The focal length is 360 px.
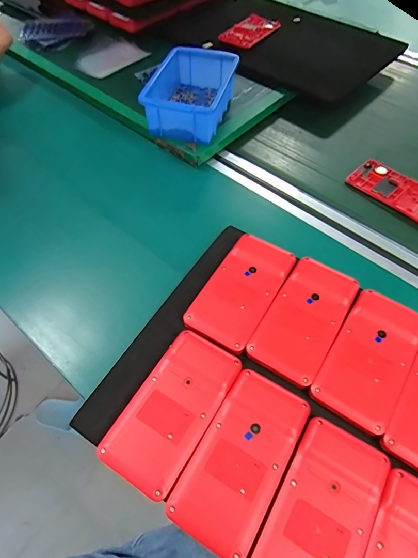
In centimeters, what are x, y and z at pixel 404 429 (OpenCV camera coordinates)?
(15.0, 11.6, 28.1)

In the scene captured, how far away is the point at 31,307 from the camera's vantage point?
0.624 meters

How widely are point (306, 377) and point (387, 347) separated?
78 millimetres

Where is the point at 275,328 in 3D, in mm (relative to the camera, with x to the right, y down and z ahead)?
(60, 44, 326)

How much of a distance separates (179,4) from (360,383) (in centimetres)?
74.5

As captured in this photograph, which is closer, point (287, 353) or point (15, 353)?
point (287, 353)

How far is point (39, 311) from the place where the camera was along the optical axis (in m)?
0.628

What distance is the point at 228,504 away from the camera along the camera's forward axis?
0.250m

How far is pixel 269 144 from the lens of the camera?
518 millimetres

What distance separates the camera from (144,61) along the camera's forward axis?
0.589 m

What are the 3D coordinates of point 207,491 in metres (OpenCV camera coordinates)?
(-0.001, 0.148, 0.254)

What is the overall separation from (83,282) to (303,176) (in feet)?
1.281

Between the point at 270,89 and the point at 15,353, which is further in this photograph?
the point at 15,353

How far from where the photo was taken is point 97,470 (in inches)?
36.52

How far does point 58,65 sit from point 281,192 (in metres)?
0.425

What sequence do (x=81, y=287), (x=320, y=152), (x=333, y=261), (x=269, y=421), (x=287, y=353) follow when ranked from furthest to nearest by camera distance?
1. (x=81, y=287)
2. (x=320, y=152)
3. (x=333, y=261)
4. (x=287, y=353)
5. (x=269, y=421)

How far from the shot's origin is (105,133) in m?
0.526

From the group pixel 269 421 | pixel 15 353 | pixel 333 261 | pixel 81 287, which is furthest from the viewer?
pixel 15 353

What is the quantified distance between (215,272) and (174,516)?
0.203m

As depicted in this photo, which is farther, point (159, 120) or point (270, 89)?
point (270, 89)

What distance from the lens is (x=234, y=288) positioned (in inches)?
13.65

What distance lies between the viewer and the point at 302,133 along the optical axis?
21.16 inches

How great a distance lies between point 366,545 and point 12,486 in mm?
973
